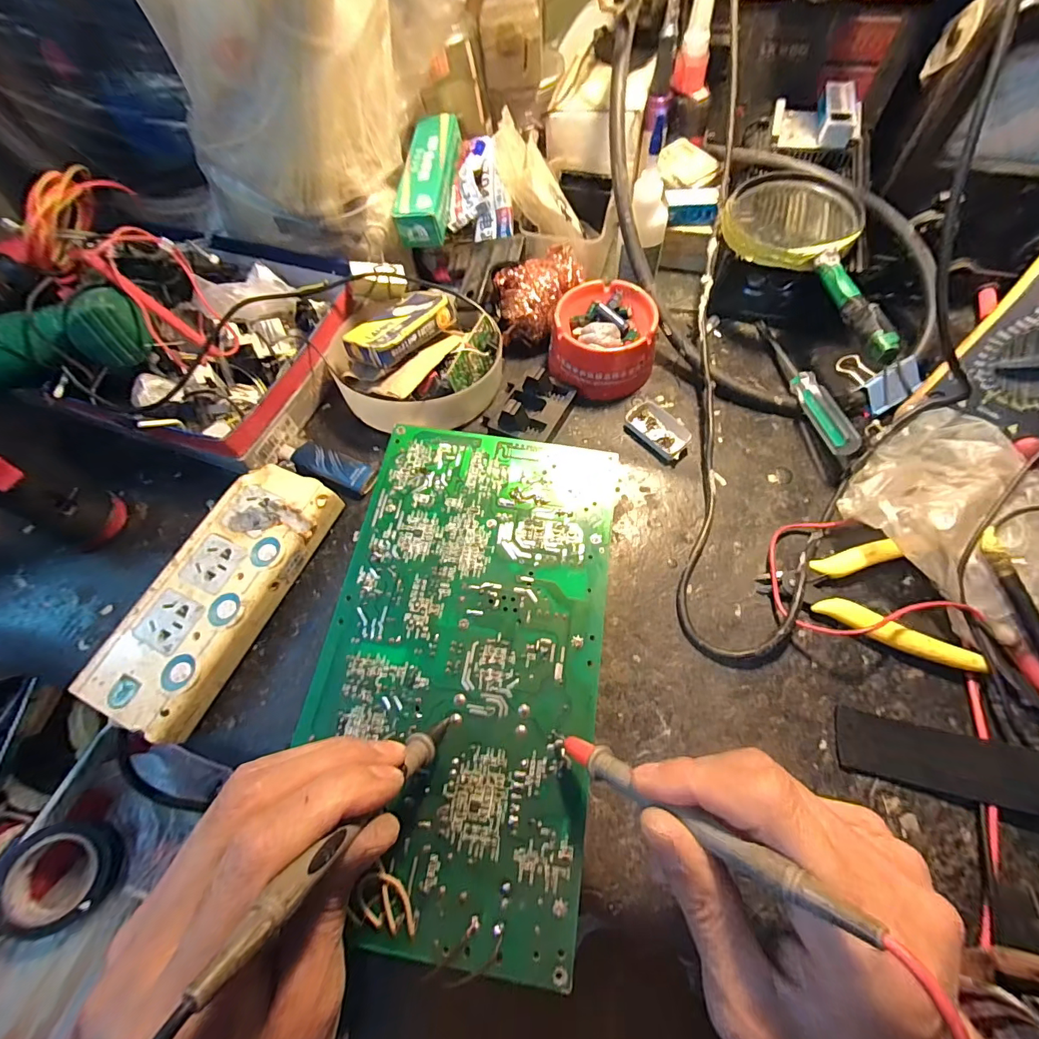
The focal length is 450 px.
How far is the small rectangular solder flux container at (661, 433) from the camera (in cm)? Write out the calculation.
Opposite edges: (631, 408), (686, 453)
Actual span across the view ≈ 5.5 cm
Span in the image = √((686 - 631)² + (453 - 408)²) = 71 px
Depth = focal length · actual span / span in the image = 450 · 5.5 / 71 = 34.9 cm
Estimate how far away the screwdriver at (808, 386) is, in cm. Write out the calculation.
Opposite edges: (757, 323), (854, 455)
Actual span across the view ≈ 12.6 cm
Span in the image = √((854 - 757)² + (455 - 323)²) = 164 px
Depth = focal length · actual span / span in the image = 450 · 12.6 / 164 = 34.6 cm
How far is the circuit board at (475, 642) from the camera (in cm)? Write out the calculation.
Opposite edges: (471, 435), (425, 963)
Actual span across the view ≈ 30.2 cm
Span in the image = √((471 - 425)² + (963 - 435)²) = 530 px
Depth = focal length · actual span / span in the image = 450 · 30.2 / 530 = 25.6 cm
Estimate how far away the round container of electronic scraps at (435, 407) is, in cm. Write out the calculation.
Opposite edges: (330, 377), (504, 368)
Actual span across the view ≈ 14.1 cm
Span in the image = √((504 - 330)² + (377 - 368)²) = 174 px
Depth = focal length · actual span / span in the image = 450 · 14.1 / 174 = 36.5 cm
